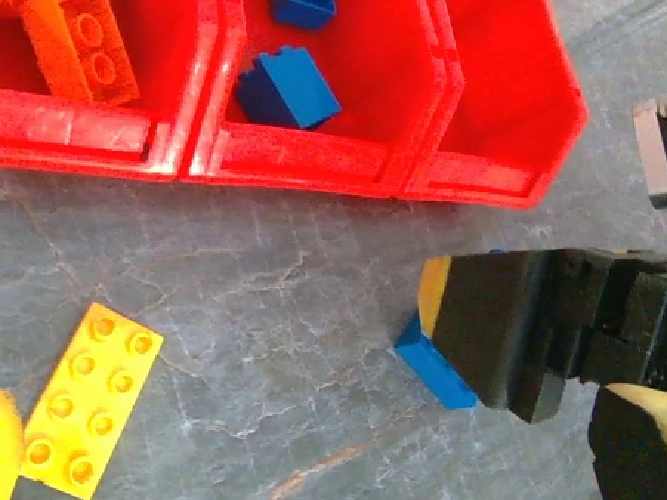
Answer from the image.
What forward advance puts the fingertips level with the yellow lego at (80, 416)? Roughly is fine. Roughly 9 cm.
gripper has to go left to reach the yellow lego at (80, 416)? Yes.
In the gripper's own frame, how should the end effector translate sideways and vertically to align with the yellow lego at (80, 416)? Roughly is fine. Left: 8 cm, down: 9 cm.
